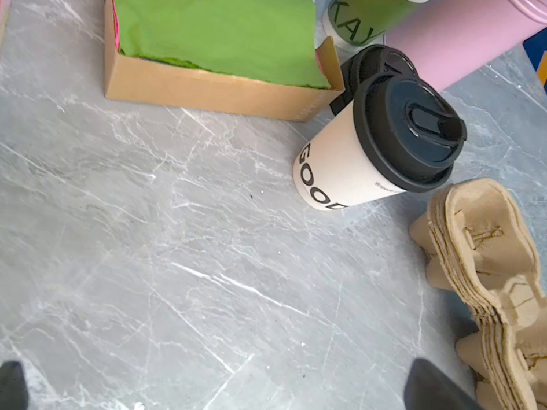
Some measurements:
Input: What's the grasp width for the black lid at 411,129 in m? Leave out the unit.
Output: 0.084
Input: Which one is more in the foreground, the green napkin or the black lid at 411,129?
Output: black lid
